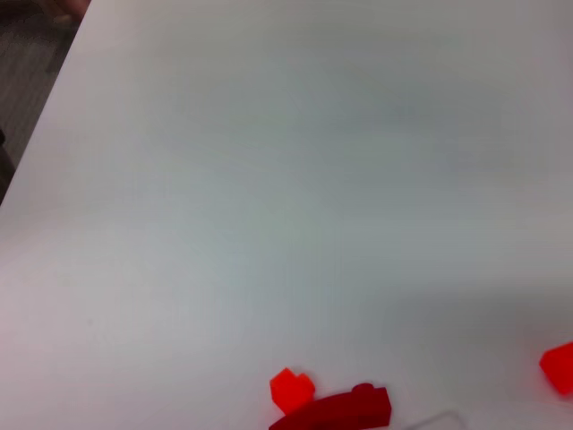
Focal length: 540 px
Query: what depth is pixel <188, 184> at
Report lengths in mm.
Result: 317 mm
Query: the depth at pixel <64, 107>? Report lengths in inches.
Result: 15 in
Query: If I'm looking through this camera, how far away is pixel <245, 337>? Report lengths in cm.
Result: 24 cm
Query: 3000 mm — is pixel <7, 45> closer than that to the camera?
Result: yes
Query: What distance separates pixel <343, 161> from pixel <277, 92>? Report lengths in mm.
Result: 85 mm
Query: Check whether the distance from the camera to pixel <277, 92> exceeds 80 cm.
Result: no
